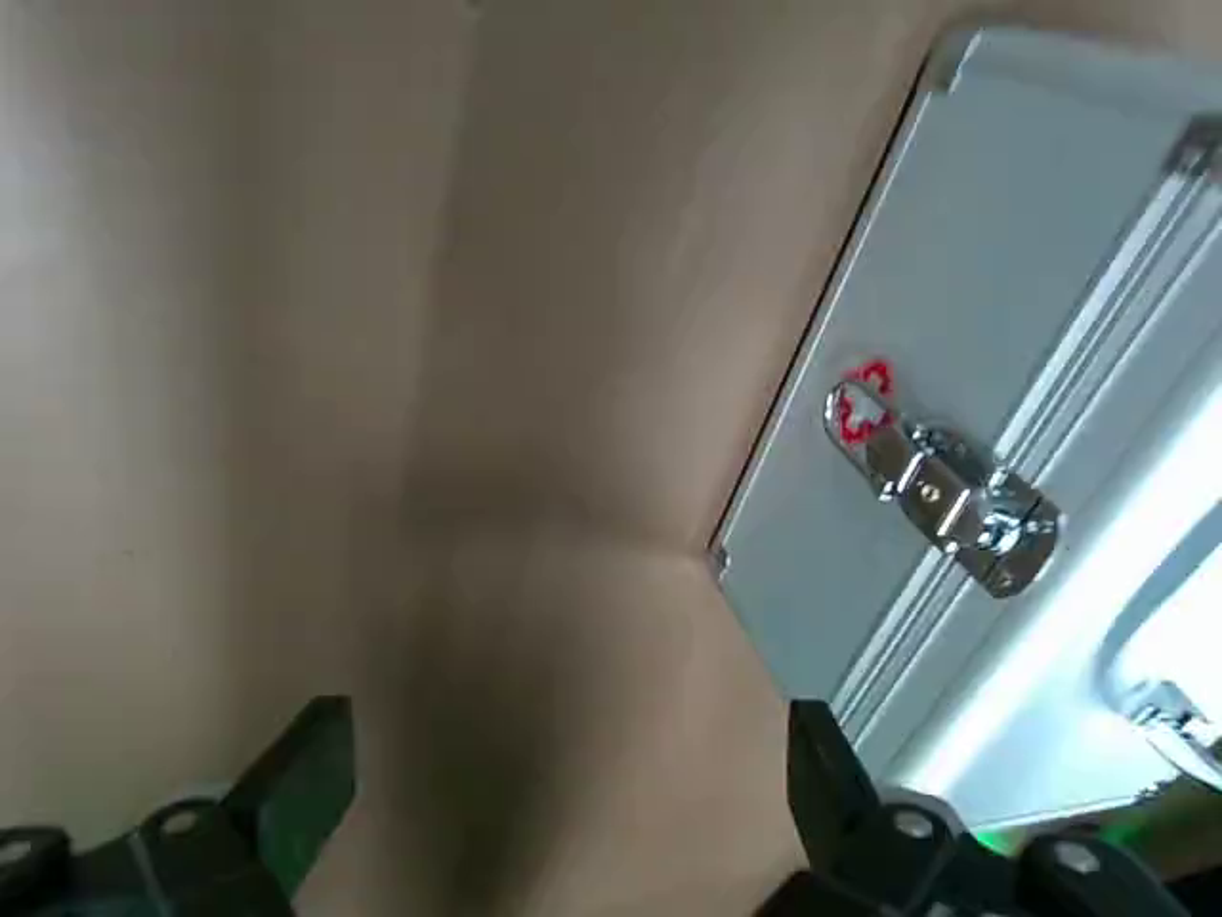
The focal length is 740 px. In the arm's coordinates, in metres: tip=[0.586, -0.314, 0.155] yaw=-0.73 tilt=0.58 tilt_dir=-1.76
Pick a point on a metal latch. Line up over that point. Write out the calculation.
Metal latch: at (946, 486)
Where the gripper would land: (465, 377)
Offset right in the image ≈ 0.129 m
Offset up in the image ≈ -0.004 m
Image right, in the arm's axes = (cos(yaw), sin(yaw)) = (cos(-0.73), sin(-0.73)) = (0.745, -0.667)
Image up, in the arm's axes = (-sin(yaw), cos(yaw)) = (0.667, 0.745)
Move = offset right × image right + offset up × image up = 0.129 × (0.745, -0.667) + (-0.004) × (0.667, 0.745) = (0.093, -0.089) m
Target = tip + move = (0.586, -0.314) + (0.093, -0.089) = (0.679, -0.403) m
Length of the move = √(0.093² + (-0.089)²) = 0.129 m
Lined up before the move (within 0.02 m)? 0.129 ≥ 0.02, so no
